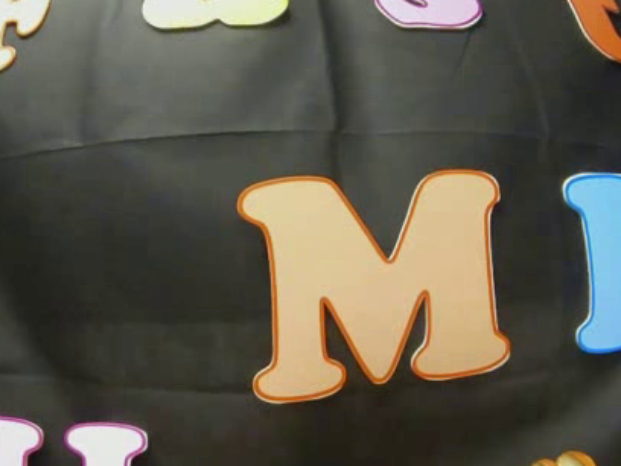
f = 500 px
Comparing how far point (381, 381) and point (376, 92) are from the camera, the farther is point (376, 92).
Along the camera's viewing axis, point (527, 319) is 60.7 centimetres out.
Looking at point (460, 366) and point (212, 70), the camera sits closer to point (460, 366).
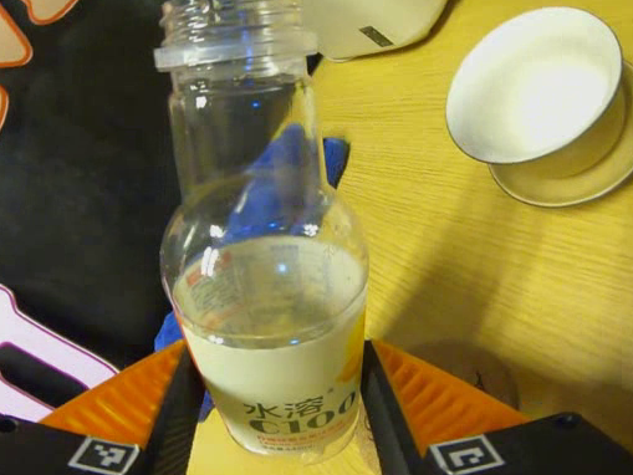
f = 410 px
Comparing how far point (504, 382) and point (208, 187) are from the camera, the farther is point (504, 382).
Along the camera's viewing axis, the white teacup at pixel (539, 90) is 15.1 centimetres out.
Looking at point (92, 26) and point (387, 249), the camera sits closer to point (387, 249).
